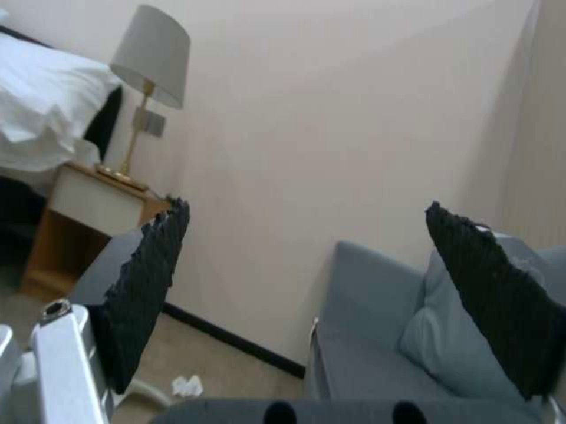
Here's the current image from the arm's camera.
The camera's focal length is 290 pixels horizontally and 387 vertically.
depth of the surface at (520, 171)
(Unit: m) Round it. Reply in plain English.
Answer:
The estimated depth of the surface at (520, 171) from the camera is 1.4 metres.
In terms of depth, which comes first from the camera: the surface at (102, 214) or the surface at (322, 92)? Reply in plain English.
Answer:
Looking at the surface at (102, 214) and the surface at (322, 92), what sits nearer the lens is the surface at (102, 214).
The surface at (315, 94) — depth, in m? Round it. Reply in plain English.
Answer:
The camera sees the surface at (315, 94) at a depth of 1.6 metres.
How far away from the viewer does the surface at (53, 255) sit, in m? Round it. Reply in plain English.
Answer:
The distance from the camera to the surface at (53, 255) is 1.2 metres.
